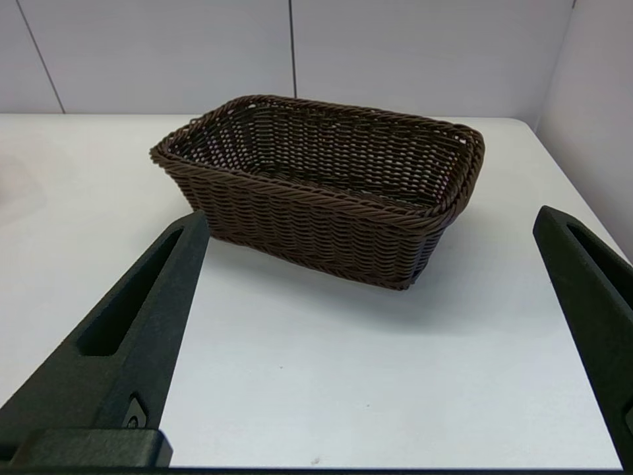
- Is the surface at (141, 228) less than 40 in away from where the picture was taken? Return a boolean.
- true
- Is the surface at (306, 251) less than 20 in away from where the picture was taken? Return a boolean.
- true
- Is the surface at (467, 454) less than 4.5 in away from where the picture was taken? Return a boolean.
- false
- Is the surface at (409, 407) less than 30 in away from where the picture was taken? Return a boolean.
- true
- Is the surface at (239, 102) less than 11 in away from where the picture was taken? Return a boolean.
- false
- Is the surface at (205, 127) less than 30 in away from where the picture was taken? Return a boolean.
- true
